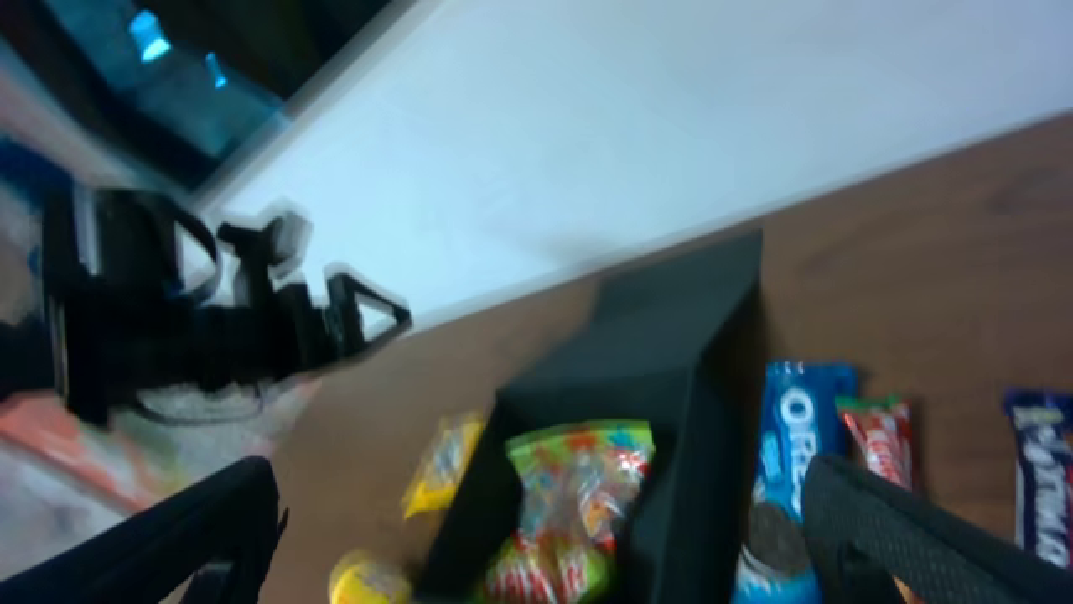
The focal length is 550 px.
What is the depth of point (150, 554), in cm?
6.4
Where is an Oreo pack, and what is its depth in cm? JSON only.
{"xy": [802, 433], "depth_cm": 32.7}
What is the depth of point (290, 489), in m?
0.790
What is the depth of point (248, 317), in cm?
36.1
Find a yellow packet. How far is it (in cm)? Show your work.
Pixel: (430, 494)
Endpoints: (421, 512), (467, 415)
Apparent span = √((467 - 421)² + (512 - 415)²) = 107 px
Real span ≈ 10.7 cm
Depth = focal length · real span / apparent span = 550 · 10.7 / 107 = 55.0 cm
